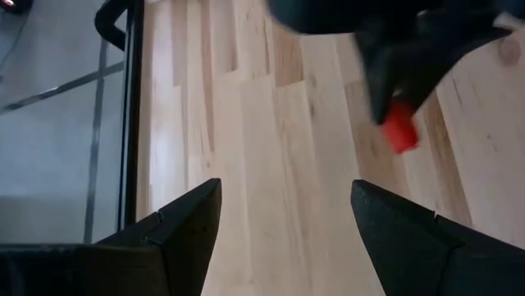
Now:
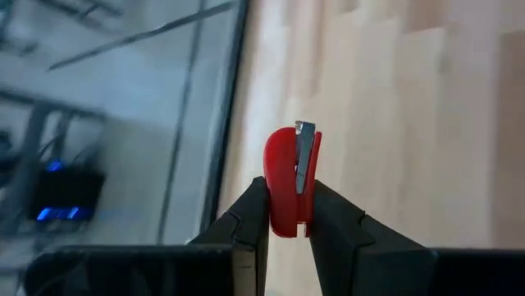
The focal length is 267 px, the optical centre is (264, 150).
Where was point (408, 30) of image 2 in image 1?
[280, 84]
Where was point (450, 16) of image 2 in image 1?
[309, 70]
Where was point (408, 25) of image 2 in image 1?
[279, 80]
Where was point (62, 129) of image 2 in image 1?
out of view
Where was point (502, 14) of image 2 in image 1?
[342, 68]
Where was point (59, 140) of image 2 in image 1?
out of view
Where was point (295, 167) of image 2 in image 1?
moved
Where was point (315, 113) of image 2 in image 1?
[217, 167]
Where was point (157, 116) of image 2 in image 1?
[61, 186]
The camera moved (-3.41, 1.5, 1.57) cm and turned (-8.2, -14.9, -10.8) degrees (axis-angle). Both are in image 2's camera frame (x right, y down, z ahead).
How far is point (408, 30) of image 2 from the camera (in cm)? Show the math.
In image 1: (280, 84)
Lens distortion: small
With the camera's turn undone = (280, 84) rotated by (8.2, 14.9, 10.8) degrees = (372, 48)
Shift in x = 372 − 408 = -36 px
Pixels from centre = 372 − 264 = 108 px
Depth = (focal length × move right − pixels from centre × move ahead) / shift = (267 × (-3.41) − 108 × 1.57) / (-36) = (-910.47 − 169.56) / (-36) = -1080.03 / (-36) = 30.0 cm
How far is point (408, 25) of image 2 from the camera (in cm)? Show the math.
In image 1: (279, 80)
Lens distortion: small
With the camera's turn undone = (279, 80) rotated by (8.2, 14.9, 10.8) degrees = (372, 43)
Shift in x = 372 − 408 = -36 px
Pixels from centre = 372 − 264 = 108 px
Depth = (focal length × move right − pixels from centre × move ahead) / shift = (267 × (-3.41) − 108 × 1.57) / (-36) = (-910.47 − 169.56) / (-36) = -1080.03 / (-36) = 30.0 cm
